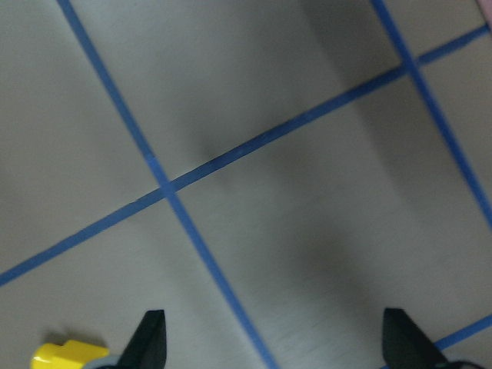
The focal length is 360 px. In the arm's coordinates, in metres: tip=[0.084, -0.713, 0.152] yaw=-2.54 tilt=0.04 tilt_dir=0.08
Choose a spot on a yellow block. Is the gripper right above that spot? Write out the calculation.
Yellow block: pixel (69, 355)
Spot straight below the gripper: (268, 236)
Offset right in the picture: about -0.173 m
Offset up in the picture: about -0.101 m
Picture right, in the arm's axes = (cos(yaw), sin(yaw)) = (cos(-2.54), sin(-2.54)) = (-0.824, -0.566)
Picture up, in the arm's axes = (-sin(yaw), cos(yaw)) = (0.566, -0.824)
Move = offset right * picture right + offset up * picture up = -0.173 * (-0.824, -0.566) + (-0.101) * (0.566, -0.824) = (0.085, 0.181) m
Goal = tip + move = (0.084, -0.713) + (0.085, 0.181) = (0.169, -0.532) m
Distance to move = sqrt(0.085^2 + 0.181^2) = 0.200 m
Lined up (within 0.02 m)? 0.200 >= 0.02, so no
